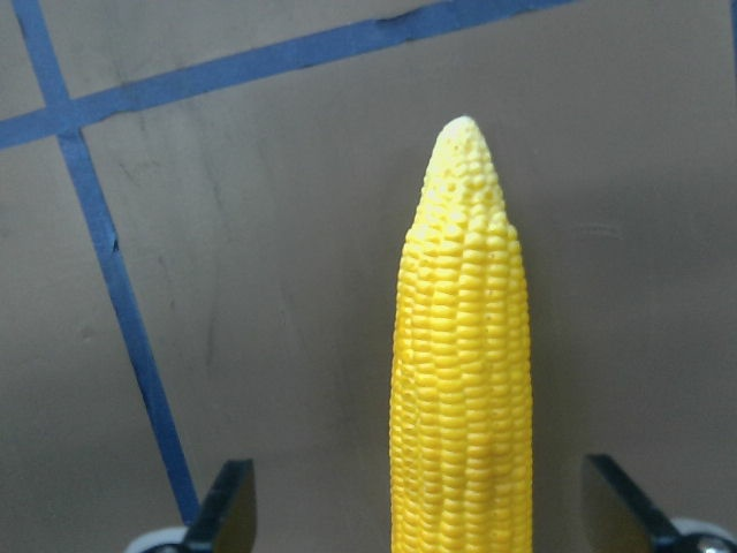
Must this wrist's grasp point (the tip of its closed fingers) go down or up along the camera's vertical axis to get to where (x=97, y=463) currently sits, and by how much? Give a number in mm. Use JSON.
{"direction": "down", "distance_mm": 23}

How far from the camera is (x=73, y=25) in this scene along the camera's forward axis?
7.54 inches

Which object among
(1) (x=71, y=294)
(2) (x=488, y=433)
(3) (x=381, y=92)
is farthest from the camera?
(1) (x=71, y=294)

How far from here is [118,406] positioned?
223mm

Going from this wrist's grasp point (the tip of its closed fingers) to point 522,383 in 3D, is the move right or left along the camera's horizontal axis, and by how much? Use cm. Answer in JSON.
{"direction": "right", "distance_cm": 3.5}

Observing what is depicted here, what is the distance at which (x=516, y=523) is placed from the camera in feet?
0.573

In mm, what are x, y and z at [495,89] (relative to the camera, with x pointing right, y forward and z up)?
(42, 184, 64)

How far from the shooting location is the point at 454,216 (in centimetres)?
16.1

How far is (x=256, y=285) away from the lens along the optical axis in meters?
0.207

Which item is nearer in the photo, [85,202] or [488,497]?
[488,497]

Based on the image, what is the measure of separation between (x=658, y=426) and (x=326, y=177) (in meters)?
0.158

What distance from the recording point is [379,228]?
0.198 metres

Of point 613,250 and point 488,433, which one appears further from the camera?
point 613,250

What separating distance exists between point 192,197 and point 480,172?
10.8cm

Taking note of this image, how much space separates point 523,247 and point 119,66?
161 mm

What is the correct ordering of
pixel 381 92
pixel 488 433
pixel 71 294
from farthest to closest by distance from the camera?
pixel 71 294 → pixel 381 92 → pixel 488 433

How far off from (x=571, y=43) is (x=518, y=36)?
0.018 metres

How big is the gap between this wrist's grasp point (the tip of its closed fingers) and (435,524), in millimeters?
27

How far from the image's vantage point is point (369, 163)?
19.3 centimetres

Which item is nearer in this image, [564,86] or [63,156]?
[564,86]

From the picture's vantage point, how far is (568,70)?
0.593 feet

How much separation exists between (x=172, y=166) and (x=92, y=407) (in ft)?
0.357

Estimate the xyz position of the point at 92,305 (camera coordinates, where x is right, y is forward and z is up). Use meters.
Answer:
(-0.113, 0.215, -0.012)

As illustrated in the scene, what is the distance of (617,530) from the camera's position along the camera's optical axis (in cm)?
12.3

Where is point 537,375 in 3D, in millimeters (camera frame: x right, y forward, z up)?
(63, 205, -38)

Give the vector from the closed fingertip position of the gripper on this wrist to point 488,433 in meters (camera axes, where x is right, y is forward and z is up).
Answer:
(0.024, 0.003, 0.010)

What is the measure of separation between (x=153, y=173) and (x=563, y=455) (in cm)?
19.3
